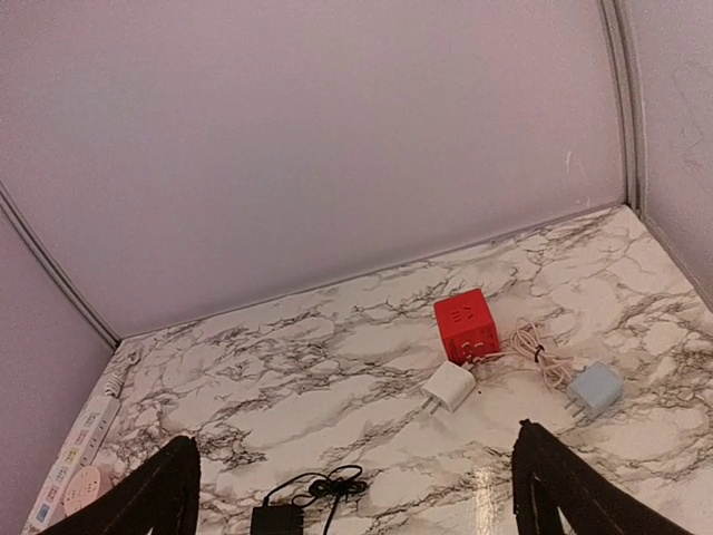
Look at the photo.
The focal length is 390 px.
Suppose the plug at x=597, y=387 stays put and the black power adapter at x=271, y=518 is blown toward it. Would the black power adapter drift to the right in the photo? Yes.
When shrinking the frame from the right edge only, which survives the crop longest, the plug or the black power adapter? The black power adapter.
